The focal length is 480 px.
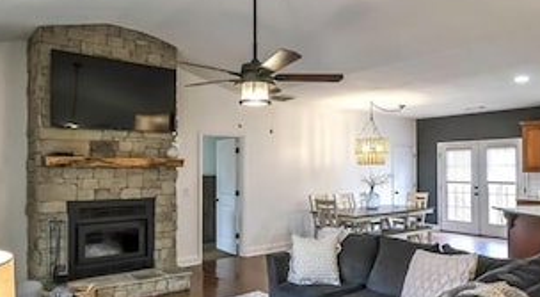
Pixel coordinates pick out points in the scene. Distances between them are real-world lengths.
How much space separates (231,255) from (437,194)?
5280 millimetres

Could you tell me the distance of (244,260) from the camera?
7.34 metres

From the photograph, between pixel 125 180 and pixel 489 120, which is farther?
pixel 489 120

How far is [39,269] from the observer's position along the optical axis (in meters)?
5.10

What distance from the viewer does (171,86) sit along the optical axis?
6.05 metres

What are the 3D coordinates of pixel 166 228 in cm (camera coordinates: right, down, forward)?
(-128, 101, 593)

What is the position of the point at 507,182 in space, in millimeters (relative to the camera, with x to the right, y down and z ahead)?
(4749, 706, 9582)

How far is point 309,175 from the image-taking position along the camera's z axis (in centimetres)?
896

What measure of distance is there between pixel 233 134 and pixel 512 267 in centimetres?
543

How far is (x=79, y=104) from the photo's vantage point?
5349mm

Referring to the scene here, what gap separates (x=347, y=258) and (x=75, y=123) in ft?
10.7

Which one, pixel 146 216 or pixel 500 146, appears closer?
pixel 146 216

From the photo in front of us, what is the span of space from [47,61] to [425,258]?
426 centimetres

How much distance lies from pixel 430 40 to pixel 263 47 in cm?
176

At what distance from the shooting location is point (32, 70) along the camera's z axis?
5.30 meters

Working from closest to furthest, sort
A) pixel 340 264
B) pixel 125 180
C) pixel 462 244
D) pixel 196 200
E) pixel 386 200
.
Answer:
1. pixel 340 264
2. pixel 125 180
3. pixel 196 200
4. pixel 462 244
5. pixel 386 200

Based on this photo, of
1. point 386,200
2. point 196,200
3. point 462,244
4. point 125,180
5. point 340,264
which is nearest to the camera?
point 340,264

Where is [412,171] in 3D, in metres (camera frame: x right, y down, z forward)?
(3.31, 0.57, 11.12)

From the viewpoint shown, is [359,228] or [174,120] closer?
[174,120]

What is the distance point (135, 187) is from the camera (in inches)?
227

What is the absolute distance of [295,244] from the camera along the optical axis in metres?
4.19

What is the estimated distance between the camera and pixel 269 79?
11.7 feet

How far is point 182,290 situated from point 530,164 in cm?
693
